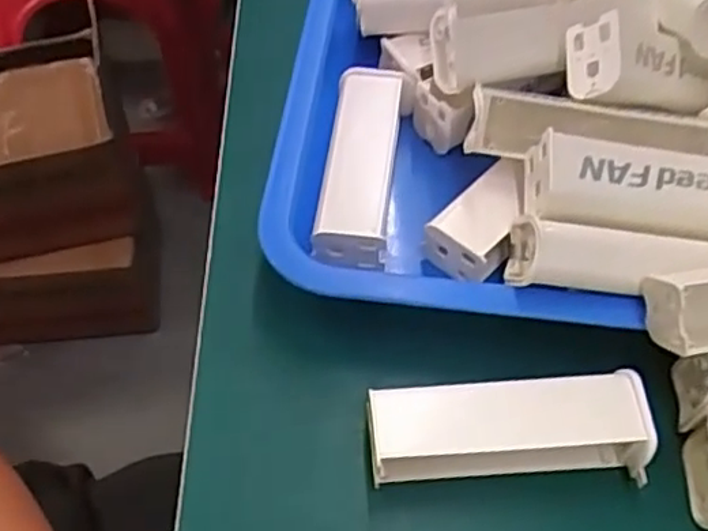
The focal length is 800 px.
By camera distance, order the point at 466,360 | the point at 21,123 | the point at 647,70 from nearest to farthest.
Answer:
1. the point at 466,360
2. the point at 647,70
3. the point at 21,123

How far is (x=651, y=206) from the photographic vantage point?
1.066ft

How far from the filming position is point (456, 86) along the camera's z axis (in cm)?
37.2

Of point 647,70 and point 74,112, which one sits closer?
point 647,70

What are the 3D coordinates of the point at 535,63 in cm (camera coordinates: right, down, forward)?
(8.2, -9.1, 37.0)

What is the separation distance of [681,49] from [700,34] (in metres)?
0.012

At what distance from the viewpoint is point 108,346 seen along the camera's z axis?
45.57 inches

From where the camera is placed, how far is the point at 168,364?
1076 mm

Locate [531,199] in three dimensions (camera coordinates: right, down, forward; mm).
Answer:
(72, -27, 330)

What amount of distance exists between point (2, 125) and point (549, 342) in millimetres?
786

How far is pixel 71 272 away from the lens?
1.068 m

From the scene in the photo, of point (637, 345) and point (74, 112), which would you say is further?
point (74, 112)

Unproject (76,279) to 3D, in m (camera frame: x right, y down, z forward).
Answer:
(-0.378, 0.020, 1.080)

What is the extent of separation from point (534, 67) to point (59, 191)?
2.441 feet

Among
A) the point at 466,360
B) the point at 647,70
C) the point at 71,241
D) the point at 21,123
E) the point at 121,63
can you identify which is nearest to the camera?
the point at 466,360

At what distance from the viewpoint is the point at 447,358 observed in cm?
31.3

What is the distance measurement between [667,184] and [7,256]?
0.913m

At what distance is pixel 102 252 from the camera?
41.86 inches

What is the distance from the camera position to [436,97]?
0.388 m

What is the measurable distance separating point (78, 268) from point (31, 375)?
0.168m

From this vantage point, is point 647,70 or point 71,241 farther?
point 71,241

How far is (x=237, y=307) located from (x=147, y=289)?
32.19 inches

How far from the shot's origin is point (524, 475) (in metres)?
0.312
